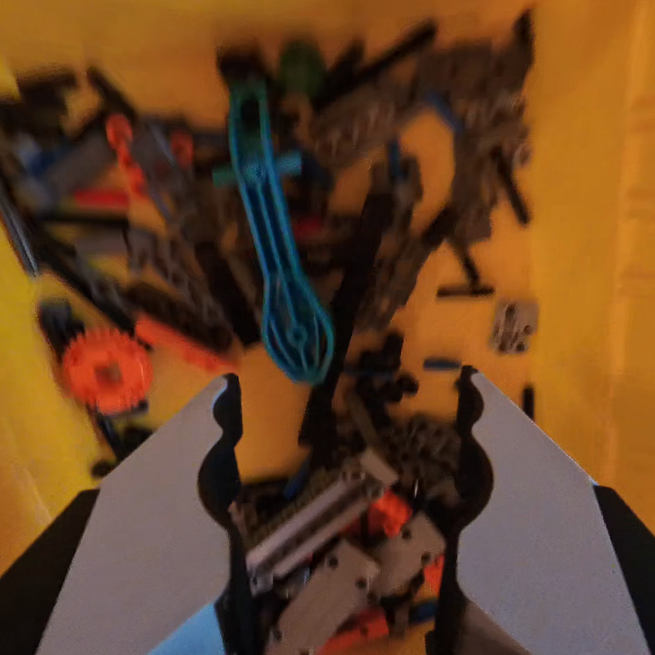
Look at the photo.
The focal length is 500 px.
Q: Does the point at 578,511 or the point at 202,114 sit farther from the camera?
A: The point at 202,114.
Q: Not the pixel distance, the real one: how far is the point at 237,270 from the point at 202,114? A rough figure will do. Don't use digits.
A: Five centimetres.
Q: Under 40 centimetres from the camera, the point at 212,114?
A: Yep.
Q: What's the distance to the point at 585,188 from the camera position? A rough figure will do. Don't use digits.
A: Seventeen centimetres.
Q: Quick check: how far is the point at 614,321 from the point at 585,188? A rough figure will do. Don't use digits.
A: Four centimetres.
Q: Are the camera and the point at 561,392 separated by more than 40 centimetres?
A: Nope.
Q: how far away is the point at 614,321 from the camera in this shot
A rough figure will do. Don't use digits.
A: Seventeen centimetres.
